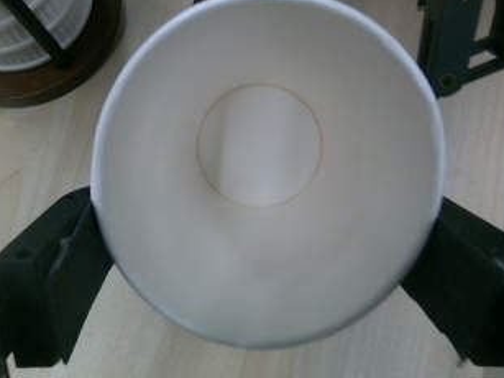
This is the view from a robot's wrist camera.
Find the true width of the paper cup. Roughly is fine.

3 inches

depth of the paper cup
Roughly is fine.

4 inches

